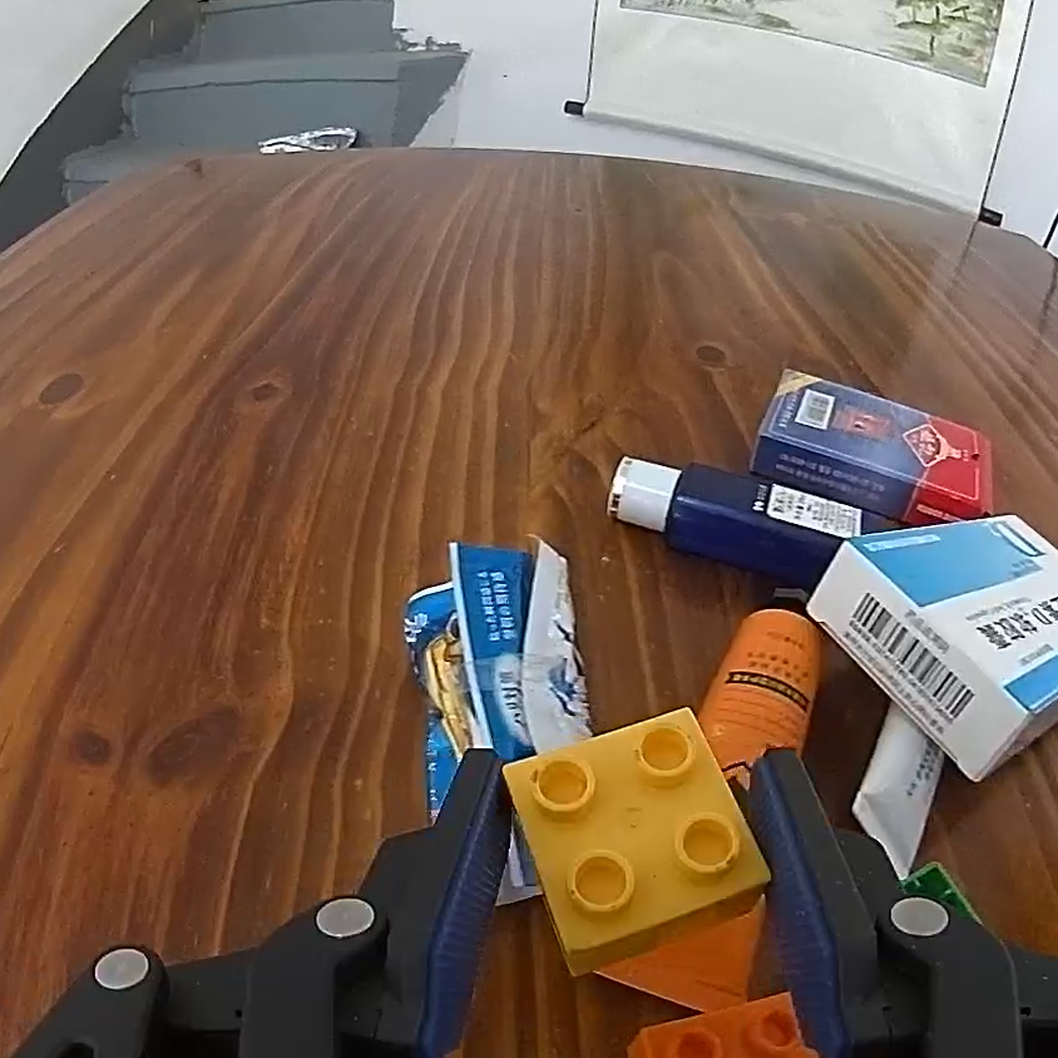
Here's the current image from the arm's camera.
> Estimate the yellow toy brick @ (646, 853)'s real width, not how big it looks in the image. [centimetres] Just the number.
3.0
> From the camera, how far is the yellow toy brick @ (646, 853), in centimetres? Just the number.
10.2
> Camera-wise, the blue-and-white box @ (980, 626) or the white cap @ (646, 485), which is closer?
blue-and-white box
